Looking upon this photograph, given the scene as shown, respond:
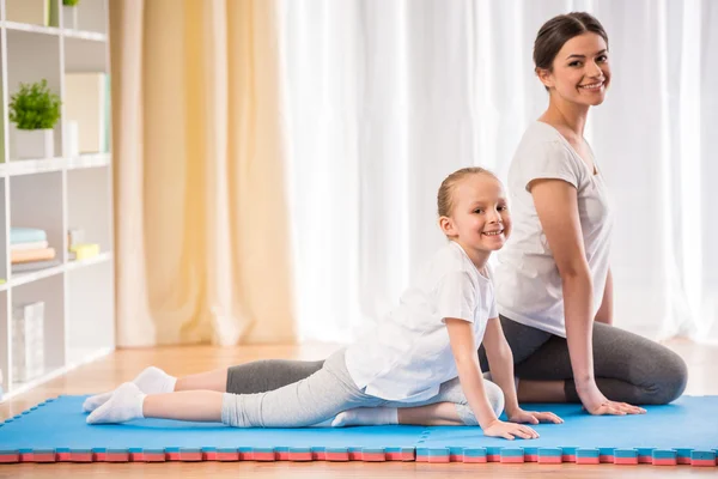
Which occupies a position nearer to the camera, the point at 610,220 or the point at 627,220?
the point at 610,220

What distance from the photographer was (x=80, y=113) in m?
6.20

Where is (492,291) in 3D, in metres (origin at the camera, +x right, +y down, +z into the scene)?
(0.30, 0.12, 4.05)

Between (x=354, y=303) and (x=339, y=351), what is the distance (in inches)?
96.5

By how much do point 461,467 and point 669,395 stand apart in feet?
3.05

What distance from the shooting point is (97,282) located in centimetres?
640

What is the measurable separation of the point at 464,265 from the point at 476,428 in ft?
1.35

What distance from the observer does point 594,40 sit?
14.0 ft

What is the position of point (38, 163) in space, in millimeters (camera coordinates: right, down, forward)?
(-968, -230, 5368)

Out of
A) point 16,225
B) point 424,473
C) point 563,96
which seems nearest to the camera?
point 424,473

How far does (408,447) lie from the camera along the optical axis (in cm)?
382

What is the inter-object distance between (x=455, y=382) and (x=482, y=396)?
0.30m

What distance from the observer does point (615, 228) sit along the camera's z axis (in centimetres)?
646

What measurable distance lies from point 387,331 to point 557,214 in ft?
1.62

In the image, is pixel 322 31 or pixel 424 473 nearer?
pixel 424 473

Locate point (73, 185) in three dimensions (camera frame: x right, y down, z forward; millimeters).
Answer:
(-1022, -195, 6356)

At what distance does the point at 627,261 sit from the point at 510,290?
85.5 inches

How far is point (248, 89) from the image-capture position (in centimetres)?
652

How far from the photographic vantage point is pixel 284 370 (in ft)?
14.3

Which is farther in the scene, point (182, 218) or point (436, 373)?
point (182, 218)

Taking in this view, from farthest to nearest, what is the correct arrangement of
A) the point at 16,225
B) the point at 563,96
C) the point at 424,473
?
the point at 16,225
the point at 563,96
the point at 424,473

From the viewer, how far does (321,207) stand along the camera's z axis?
665 centimetres

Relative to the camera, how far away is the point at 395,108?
6.53 meters
